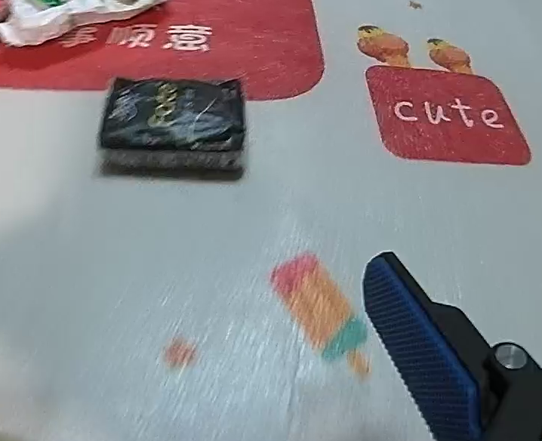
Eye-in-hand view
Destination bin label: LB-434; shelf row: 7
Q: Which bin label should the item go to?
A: LB-434
Q: What's the depth to point (250, 304) (centimeters)? Answer in a sentence.
A: The depth of point (250, 304) is 17.0 centimetres.
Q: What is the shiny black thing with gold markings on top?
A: A small black wrapped packet
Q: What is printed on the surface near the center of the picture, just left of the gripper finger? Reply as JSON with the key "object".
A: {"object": "popsicle picture"}
Q: How far from the camera would you say the small black packet at pixel (173, 120) is (centimeters)? Answer in a sentence.
A: The camera depth at the small black packet at pixel (173, 120) is 19.4 centimetres.
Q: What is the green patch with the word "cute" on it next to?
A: The "cute" patch is red, not green; it's just below two small printed pictures.
